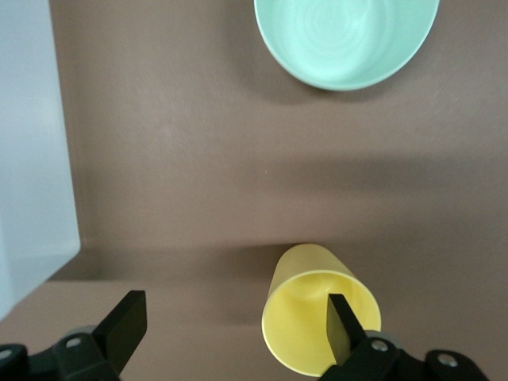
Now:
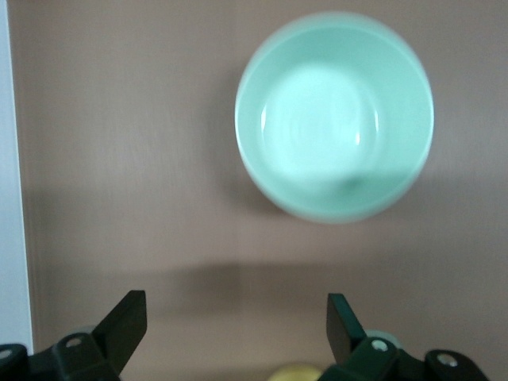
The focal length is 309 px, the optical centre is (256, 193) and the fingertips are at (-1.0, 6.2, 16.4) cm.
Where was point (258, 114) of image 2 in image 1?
[274, 2]
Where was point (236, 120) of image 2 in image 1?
[255, 4]
